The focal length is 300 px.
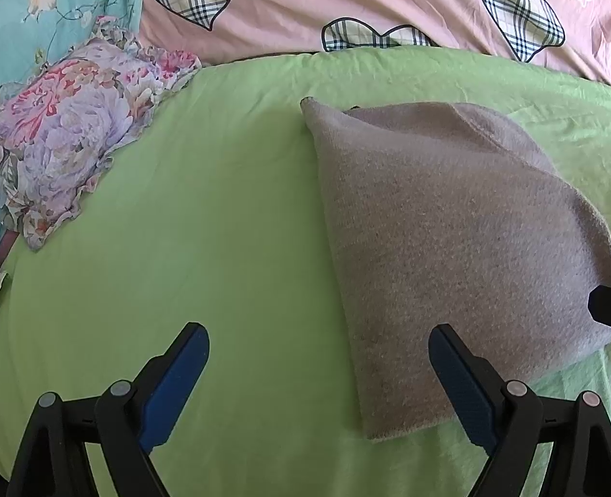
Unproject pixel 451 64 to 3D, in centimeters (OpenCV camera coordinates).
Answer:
(23.6, -30.3, 37.9)

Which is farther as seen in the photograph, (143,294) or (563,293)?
(143,294)

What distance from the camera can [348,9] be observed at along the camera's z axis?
372 millimetres

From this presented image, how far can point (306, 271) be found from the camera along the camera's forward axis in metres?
0.220

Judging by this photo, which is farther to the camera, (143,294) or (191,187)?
(191,187)

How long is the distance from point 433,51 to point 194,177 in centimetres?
43.0

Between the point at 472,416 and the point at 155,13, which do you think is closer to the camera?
the point at 472,416

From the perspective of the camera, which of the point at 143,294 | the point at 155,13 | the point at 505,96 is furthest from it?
the point at 155,13

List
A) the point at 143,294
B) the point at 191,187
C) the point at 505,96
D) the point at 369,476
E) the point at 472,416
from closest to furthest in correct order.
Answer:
the point at 472,416 < the point at 369,476 < the point at 143,294 < the point at 191,187 < the point at 505,96

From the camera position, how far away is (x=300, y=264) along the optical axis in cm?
22.4

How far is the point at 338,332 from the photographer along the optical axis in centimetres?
18.7

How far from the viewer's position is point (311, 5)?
371 millimetres

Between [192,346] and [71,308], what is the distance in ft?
0.749

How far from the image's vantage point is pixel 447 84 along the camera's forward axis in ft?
1.175

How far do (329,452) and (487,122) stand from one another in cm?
30.6

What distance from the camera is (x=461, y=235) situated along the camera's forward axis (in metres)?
0.165

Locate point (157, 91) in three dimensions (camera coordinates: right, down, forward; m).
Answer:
(-0.271, -0.281, 0.435)

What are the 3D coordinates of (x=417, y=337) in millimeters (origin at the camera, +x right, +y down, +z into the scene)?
(59, 48, 147)

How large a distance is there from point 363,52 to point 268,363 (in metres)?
0.482

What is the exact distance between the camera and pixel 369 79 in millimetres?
380

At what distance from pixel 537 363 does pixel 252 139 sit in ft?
1.129

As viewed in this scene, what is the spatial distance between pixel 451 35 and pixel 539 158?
343mm

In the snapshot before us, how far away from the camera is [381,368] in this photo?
5.71 inches
